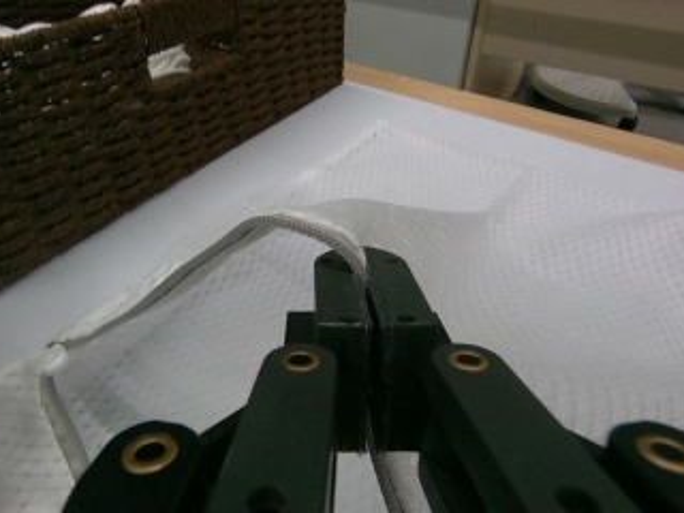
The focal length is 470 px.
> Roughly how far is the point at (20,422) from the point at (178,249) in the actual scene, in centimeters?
~12.3 centimeters
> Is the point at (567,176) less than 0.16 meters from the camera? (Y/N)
N
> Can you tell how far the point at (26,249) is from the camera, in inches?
~10.0 inches
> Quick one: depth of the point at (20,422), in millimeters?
~193 millimeters
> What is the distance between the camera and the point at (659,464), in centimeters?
~5.4 centimeters
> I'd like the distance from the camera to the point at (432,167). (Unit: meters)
~0.350 meters
